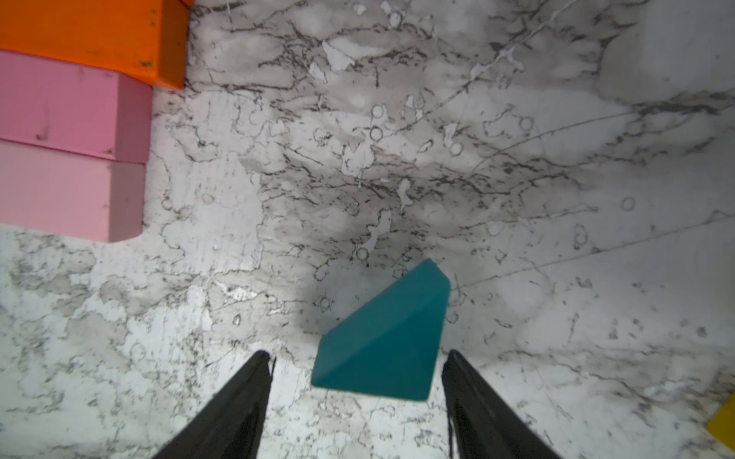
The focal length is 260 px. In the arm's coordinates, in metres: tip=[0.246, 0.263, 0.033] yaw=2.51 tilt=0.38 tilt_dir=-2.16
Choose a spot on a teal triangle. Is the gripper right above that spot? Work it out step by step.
Teal triangle: pixel (376, 356)
Where the gripper would land: (361, 371)
Gap right in the picture ≈ 0.005 m
Gap up in the picture ≈ 0.011 m
Picture right, in the arm's axes = (cos(yaw), sin(yaw)) = (cos(2.51), sin(2.51)) = (-0.807, 0.590)
Picture up, in the arm's axes = (-sin(yaw), cos(yaw)) = (-0.590, -0.807)
Move = gap right × picture right + gap up × picture up = 0.005 × (-0.807, 0.590) + 0.011 × (-0.590, -0.807) = (-0.011, -0.006) m
Goal = tip + move = (0.246, 0.263) + (-0.011, -0.006) = (0.235, 0.257) m
Length of the move = √((-0.011)² + (-0.006)²) = 0.013 m
Lined up (within 0.02 m)? 0.013 < 0.02, so yes
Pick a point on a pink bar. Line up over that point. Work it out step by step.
Pink bar: pixel (70, 107)
Where the gripper would land: (361, 371)
Gap right in the picture ≈ -0.105 m
Gap up in the picture ≈ 0.089 m
Picture right, in the arm's axes = (cos(yaw), sin(yaw)) = (cos(2.51), sin(2.51)) = (-0.807, 0.590)
Picture up, in the arm's axes = (-sin(yaw), cos(yaw)) = (-0.590, -0.807)
Move = gap right × picture right + gap up × picture up = -0.105 × (-0.807, 0.590) + 0.089 × (-0.590, -0.807) = (0.032, -0.134) m
Goal = tip + move = (0.246, 0.263) + (0.032, -0.134) = (0.278, 0.129) m
Length of the move = √(0.032² + (-0.134)²) = 0.138 m
Lined up before the move (within 0.02 m)? 0.138 ≥ 0.02, so no
